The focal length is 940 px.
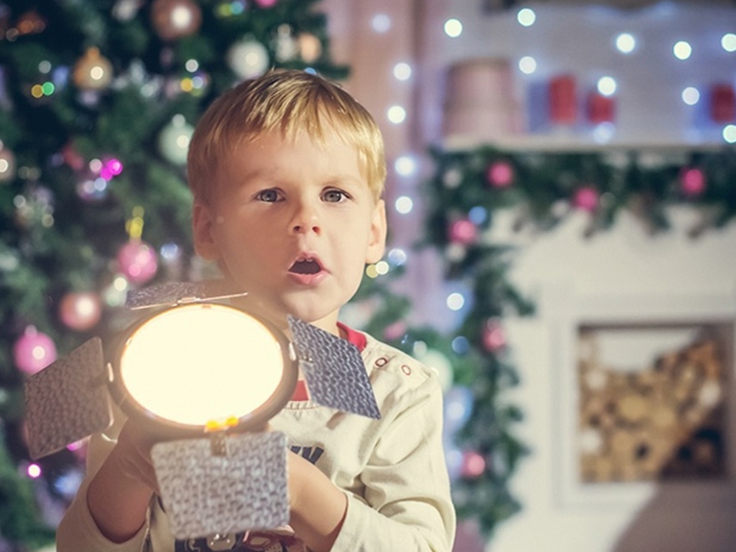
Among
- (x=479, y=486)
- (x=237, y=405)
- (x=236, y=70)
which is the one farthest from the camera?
(x=479, y=486)

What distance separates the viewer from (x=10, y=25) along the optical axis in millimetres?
2298

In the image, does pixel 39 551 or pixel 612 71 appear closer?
pixel 39 551

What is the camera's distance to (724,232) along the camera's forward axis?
122 inches

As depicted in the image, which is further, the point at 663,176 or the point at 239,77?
the point at 663,176

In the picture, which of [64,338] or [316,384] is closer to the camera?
[316,384]

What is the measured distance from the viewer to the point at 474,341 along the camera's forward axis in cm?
299

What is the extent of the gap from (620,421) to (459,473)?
0.64m

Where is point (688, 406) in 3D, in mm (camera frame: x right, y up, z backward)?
(1099, -446, -3225)

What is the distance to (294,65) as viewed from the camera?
7.26 ft

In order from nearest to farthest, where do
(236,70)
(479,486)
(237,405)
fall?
(237,405), (236,70), (479,486)

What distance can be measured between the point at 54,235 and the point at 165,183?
318 millimetres

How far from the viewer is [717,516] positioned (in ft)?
10.2

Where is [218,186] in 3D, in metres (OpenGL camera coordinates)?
(-0.12, 0.07, -0.77)

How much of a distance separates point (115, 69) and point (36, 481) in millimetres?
1062

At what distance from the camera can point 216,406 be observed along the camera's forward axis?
1.82 feet

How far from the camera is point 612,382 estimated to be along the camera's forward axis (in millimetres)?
3242

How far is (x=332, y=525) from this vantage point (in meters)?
0.67

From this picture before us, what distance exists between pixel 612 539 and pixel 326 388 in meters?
2.79

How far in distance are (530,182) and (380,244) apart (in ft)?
7.21

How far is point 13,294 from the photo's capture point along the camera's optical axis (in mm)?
2269

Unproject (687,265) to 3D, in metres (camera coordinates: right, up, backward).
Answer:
(1.05, 0.03, -3.09)

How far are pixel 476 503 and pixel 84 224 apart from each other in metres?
1.46
